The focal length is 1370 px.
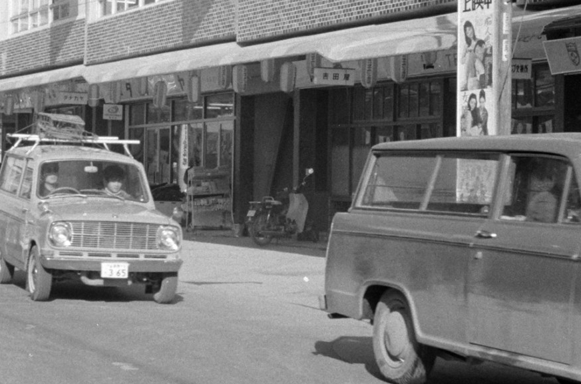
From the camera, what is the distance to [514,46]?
19.3 metres

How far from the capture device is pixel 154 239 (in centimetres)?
1610

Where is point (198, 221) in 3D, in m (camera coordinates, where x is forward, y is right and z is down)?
(30.56, -2.06, 0.66)

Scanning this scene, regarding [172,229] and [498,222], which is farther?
[172,229]

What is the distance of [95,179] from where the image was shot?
17.1 metres

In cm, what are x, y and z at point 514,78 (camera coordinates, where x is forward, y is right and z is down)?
(2041, 330, -168)

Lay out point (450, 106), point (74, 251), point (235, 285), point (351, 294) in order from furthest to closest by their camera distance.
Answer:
point (450, 106) > point (235, 285) > point (74, 251) > point (351, 294)

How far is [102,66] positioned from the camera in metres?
33.3

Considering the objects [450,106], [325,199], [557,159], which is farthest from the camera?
[325,199]

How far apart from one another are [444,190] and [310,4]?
1522 centimetres

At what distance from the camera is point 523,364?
925 centimetres

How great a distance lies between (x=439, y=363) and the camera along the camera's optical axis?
12.2 m

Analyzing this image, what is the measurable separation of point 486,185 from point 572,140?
729 mm

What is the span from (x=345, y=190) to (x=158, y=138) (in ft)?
32.1

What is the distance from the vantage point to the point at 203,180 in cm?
3028

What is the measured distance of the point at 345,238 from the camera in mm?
11386

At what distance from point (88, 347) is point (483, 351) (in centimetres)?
405

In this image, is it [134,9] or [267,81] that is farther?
[134,9]

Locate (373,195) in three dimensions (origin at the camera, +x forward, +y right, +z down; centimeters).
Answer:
(1125, 68, 3)

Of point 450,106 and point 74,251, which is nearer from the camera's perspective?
point 74,251

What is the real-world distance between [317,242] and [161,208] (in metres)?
4.51

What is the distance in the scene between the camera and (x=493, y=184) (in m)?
9.80

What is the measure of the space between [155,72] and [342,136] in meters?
3.94
